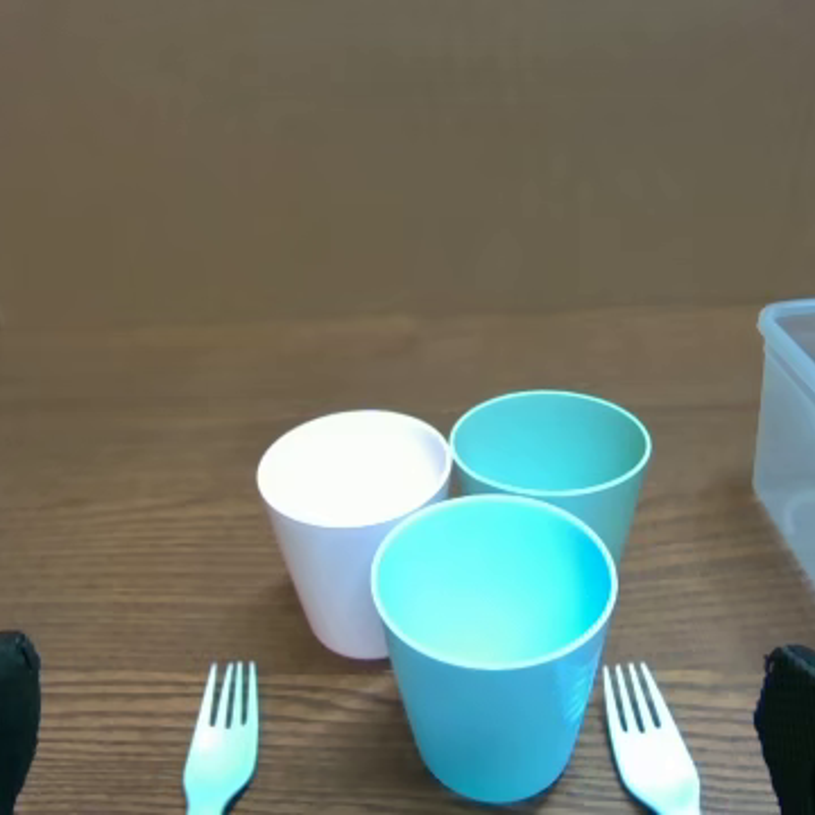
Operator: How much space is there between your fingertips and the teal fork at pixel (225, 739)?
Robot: 21.1 centimeters from the fingertips.
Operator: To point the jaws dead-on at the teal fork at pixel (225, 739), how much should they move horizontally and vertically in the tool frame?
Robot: The gripper should go 6.7 centimeters to the left and 15.9 centimeters down.
